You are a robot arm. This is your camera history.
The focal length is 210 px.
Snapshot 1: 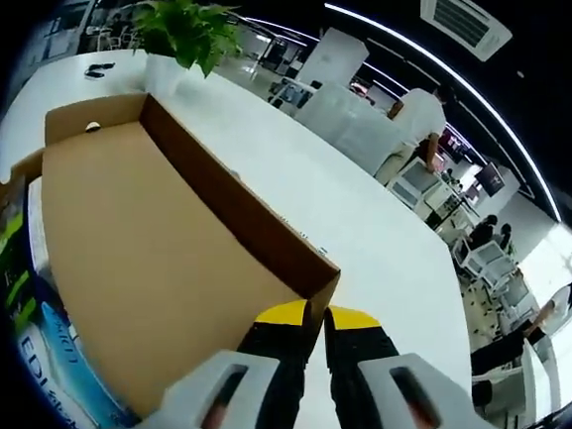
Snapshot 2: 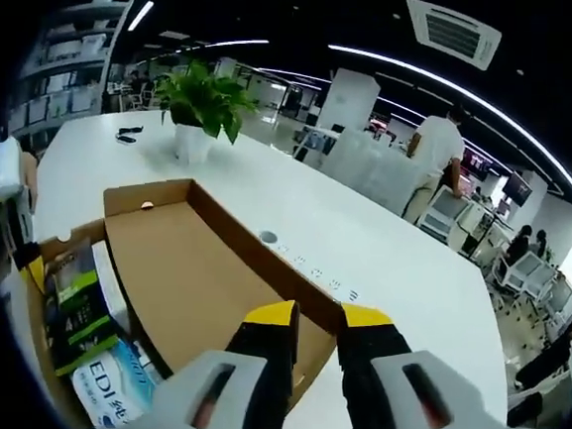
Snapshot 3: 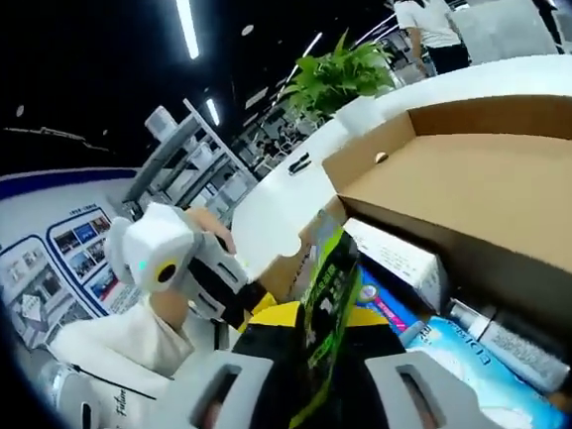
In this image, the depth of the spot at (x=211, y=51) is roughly 2.204 metres.
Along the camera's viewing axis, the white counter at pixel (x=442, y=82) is 0.511 metres out.
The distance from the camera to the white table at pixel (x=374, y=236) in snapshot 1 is 0.456 metres.
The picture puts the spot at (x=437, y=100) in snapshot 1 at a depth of 1.335 metres.
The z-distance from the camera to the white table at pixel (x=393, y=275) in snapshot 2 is 0.438 metres.
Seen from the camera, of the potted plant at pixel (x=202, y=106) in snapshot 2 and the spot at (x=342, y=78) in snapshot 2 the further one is the spot at (x=342, y=78) in snapshot 2.
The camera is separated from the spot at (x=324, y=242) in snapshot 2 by 0.485 metres.
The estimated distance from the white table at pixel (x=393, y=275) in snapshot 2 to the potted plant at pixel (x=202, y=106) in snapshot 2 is 0.706 metres.
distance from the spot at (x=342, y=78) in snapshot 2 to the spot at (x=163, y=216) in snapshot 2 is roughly 5.733 metres
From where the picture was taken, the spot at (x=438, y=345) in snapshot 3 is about 0.072 metres away.
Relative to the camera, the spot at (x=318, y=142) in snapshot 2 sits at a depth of 3.984 metres.
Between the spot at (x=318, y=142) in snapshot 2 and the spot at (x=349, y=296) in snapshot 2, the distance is 3.992 metres.
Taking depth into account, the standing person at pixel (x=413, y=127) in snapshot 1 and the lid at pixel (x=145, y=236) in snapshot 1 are 2.041 metres apart.
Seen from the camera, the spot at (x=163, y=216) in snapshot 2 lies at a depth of 0.273 metres.
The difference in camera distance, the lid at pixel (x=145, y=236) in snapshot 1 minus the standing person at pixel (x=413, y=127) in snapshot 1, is -1.406 metres.
